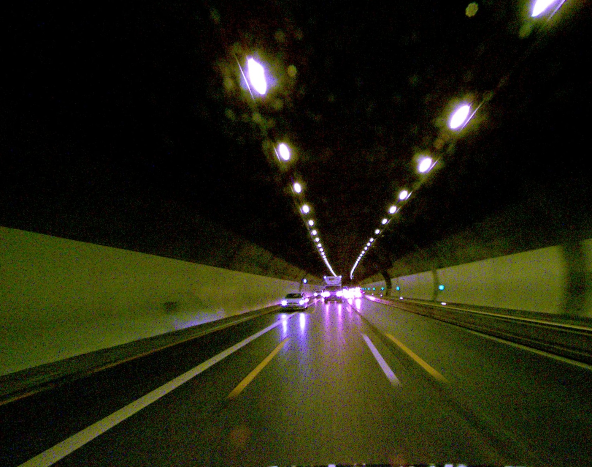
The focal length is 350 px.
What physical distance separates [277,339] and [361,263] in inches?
2557

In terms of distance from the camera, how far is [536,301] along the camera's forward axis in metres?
15.5

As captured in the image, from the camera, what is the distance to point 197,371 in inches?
290

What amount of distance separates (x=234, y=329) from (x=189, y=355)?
6239 millimetres

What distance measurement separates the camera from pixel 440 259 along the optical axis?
29.6 m

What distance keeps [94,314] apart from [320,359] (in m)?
6.70

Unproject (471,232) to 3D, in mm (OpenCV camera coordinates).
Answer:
(11075, -77, 20899)

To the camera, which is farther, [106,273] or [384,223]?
[384,223]

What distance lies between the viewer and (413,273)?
137 ft

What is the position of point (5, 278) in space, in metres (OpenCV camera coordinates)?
(-5.94, 1.00, 7.83)

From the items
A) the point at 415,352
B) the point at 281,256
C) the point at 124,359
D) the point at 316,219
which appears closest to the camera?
the point at 415,352

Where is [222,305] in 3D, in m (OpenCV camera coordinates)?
(-4.25, 4.36, 20.86)

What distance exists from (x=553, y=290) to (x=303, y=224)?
61.6 ft

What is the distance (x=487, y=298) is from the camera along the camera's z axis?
823 inches

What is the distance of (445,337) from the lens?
34.2ft

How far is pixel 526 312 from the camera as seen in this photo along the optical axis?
1604 cm

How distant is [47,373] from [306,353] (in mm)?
5746

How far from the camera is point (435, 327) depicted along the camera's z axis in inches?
516

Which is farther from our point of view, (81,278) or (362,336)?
(362,336)

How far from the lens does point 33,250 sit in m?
8.42

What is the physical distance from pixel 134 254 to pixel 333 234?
1155 inches

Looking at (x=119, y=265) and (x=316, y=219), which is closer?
(x=119, y=265)

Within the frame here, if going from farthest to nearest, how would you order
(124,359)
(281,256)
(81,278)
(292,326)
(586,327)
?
1. (281,256)
2. (292,326)
3. (586,327)
4. (81,278)
5. (124,359)
